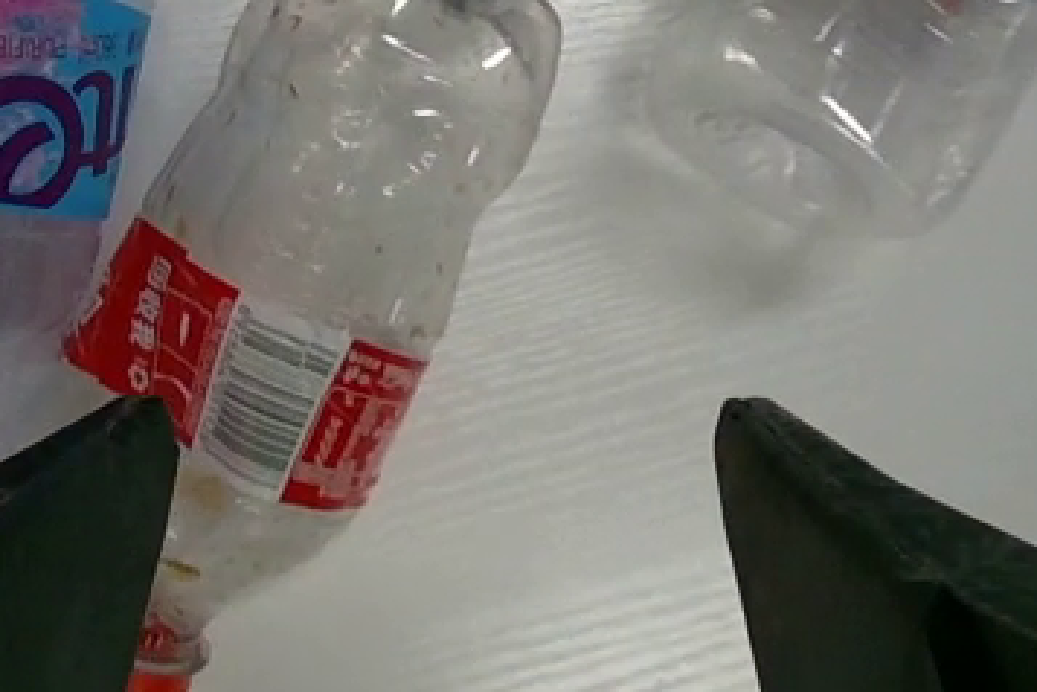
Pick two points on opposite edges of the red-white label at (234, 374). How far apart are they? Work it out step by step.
True size ~ 5.7 cm
Edge pixels: (97, 305), (385, 450)
Apparent size = sqrt((385 - 97)**2 + (450 - 305)**2) = 322 px
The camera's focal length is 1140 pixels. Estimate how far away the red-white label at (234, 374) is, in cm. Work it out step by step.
Depth = focal length * true size / apparent size = 1140 * 5.7 / 322 = 20.2 cm
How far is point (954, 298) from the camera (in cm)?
27.8
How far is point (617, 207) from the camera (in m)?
0.26
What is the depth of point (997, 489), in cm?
28.0
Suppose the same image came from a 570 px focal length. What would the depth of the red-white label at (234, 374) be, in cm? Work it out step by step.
Depth = focal length * true size / apparent size = 570 * 5.7 / 322 = 10.1 cm
